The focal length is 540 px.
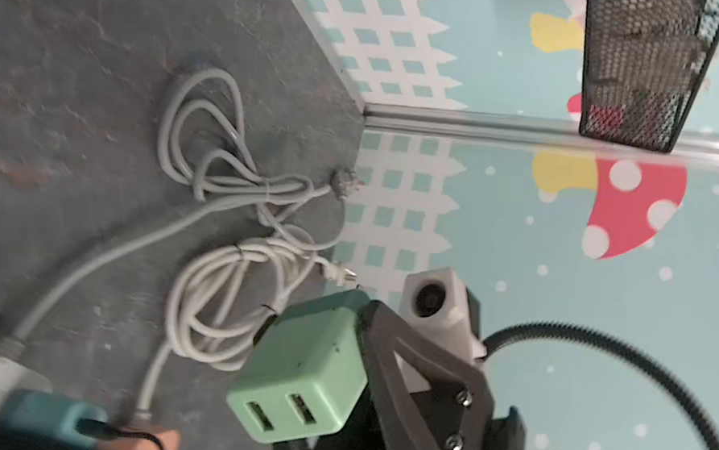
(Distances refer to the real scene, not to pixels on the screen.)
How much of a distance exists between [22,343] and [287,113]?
0.342 metres

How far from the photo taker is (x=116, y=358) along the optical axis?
1.509ft

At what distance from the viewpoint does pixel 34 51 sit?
36.9cm

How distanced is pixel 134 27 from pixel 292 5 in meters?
0.229

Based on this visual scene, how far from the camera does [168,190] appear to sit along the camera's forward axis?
1.598 feet

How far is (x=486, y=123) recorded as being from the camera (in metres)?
0.828

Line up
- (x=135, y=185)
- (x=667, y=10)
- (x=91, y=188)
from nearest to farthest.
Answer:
1. (x=667, y=10)
2. (x=91, y=188)
3. (x=135, y=185)

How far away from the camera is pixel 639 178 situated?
0.743m

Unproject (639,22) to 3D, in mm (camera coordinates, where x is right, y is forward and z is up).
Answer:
(178, 310, 121)

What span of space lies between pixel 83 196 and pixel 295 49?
0.303 metres

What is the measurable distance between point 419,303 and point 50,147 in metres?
0.250

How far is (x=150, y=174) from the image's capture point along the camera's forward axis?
464 mm

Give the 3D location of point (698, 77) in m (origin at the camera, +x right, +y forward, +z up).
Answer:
(0.230, 0.324, 0.094)

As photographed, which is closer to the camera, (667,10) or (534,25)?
(667,10)

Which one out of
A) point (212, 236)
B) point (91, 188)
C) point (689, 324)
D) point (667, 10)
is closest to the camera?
point (667, 10)

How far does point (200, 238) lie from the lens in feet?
1.746

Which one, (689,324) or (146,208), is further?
(689,324)

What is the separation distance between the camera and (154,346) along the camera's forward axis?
0.494 m

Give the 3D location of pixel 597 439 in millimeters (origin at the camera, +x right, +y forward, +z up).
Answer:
(313, 661, -262)

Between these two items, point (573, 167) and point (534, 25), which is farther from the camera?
point (573, 167)

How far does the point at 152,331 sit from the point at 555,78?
54.2cm

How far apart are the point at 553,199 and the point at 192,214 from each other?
519 mm

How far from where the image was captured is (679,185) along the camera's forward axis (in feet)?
2.359
